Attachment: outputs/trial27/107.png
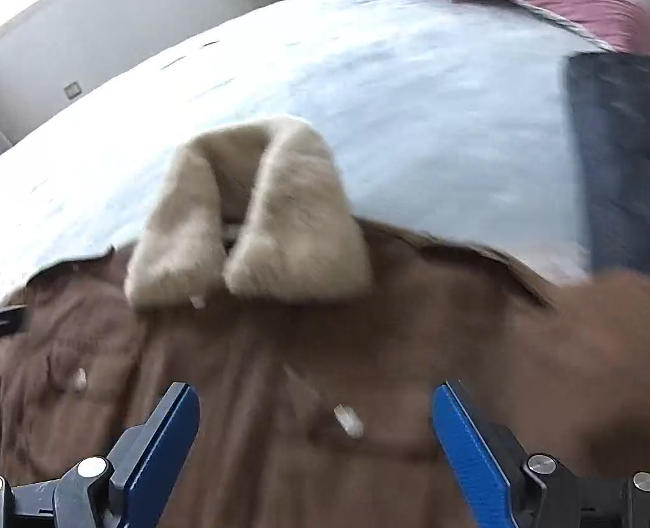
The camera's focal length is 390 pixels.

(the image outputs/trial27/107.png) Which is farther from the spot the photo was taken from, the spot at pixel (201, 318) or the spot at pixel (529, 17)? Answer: spot at pixel (529, 17)
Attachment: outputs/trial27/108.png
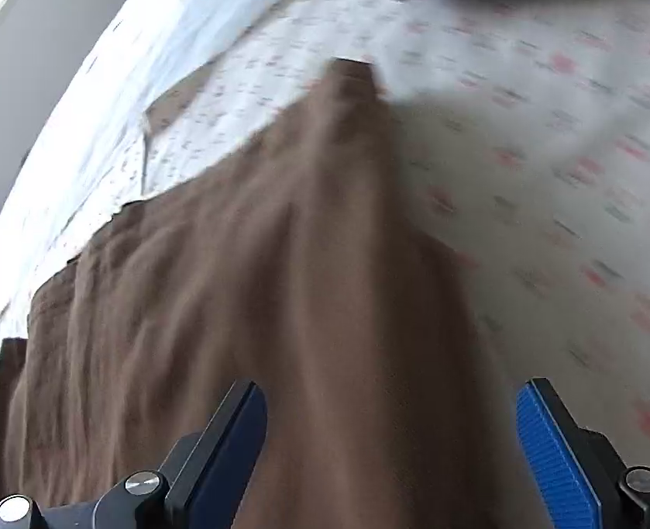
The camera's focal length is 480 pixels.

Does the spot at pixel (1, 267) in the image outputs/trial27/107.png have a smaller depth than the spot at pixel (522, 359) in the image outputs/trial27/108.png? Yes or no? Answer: No.
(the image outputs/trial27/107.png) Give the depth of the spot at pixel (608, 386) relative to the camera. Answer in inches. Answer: 6.8
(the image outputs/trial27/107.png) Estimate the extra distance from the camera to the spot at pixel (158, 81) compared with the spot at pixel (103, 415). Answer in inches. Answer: 22.2
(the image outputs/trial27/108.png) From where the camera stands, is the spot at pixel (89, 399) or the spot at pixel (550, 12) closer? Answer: spot at pixel (550, 12)
